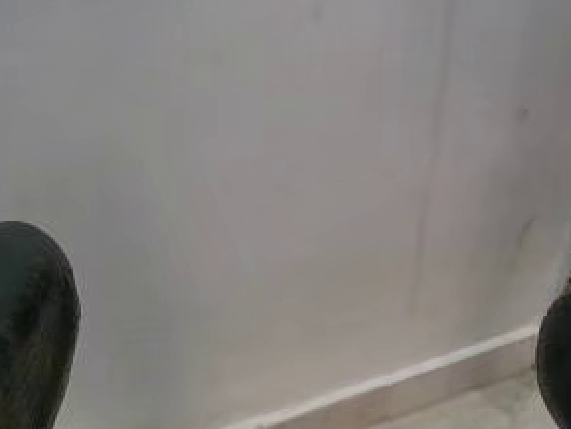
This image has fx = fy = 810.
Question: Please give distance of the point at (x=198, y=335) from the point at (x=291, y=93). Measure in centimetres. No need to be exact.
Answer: 30

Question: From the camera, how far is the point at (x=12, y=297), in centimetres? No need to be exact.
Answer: 8

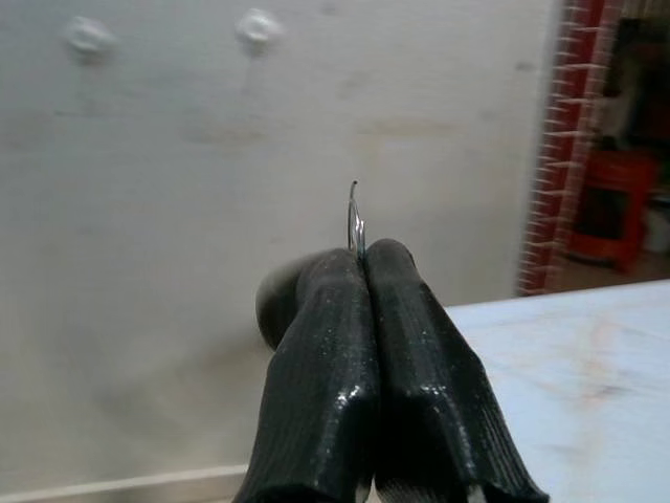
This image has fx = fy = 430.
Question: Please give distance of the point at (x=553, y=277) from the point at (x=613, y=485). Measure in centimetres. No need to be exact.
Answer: 70

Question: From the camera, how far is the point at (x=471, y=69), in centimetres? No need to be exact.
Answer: 74

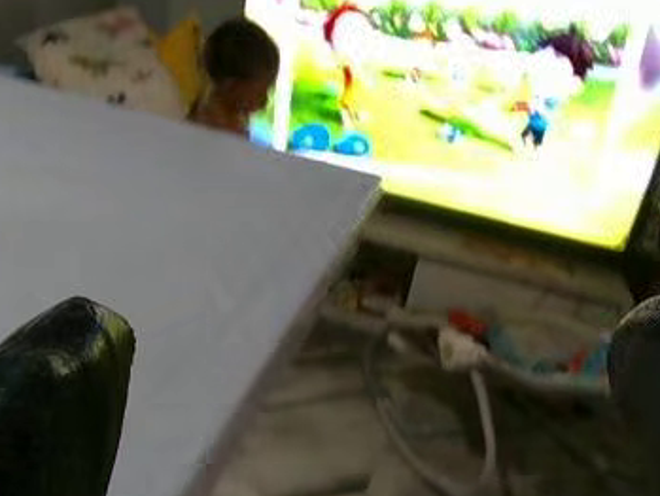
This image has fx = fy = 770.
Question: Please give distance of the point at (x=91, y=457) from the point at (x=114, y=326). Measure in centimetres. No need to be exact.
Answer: 2

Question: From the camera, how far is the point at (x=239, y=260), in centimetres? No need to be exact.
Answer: 58

